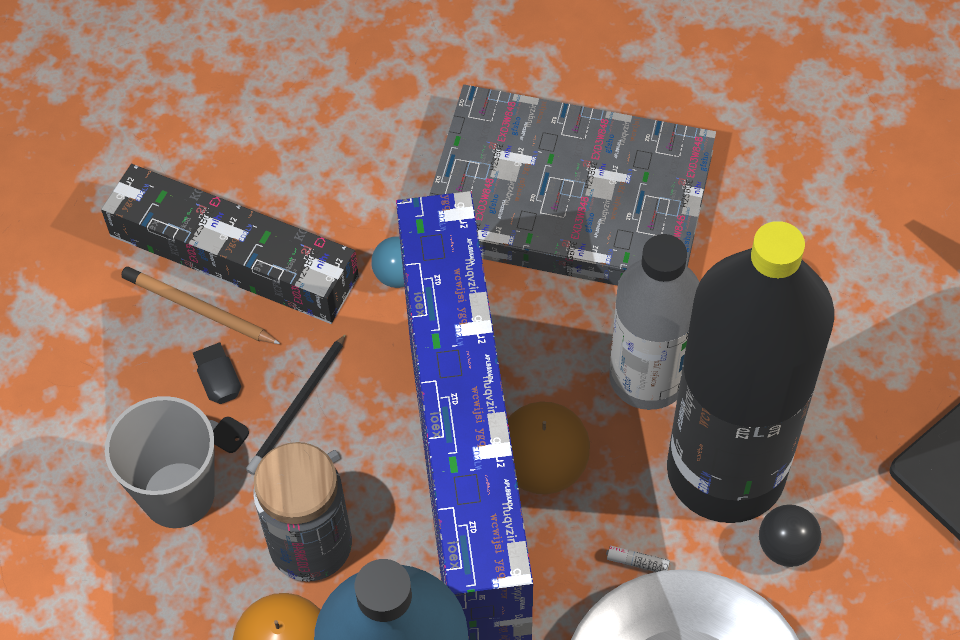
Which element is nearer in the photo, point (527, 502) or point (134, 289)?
point (527, 502)

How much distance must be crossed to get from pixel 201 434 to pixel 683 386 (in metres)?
0.34

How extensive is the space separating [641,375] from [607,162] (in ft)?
0.68

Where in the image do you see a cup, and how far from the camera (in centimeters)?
(164,459), 136.2 centimeters

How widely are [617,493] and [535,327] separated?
0.497ft

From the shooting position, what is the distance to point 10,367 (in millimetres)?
1417

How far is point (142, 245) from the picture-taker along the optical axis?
4.795 feet

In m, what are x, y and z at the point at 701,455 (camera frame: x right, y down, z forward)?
(0.151, 0.093, 1.270)

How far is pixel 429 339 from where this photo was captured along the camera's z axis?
1193 mm

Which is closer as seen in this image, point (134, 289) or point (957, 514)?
point (957, 514)

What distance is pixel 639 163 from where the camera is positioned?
146.9 cm

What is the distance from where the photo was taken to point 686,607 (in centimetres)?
130.1

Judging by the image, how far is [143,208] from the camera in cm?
143.8

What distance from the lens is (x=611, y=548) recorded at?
132.5 cm

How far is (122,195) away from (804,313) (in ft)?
1.90

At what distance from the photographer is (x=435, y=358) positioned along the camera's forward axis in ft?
3.89

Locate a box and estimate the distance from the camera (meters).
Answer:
[464, 418], 1.164 meters

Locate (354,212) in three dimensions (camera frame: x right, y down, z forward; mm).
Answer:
(-100, -86, 1482)

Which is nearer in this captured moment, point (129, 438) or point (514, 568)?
point (514, 568)
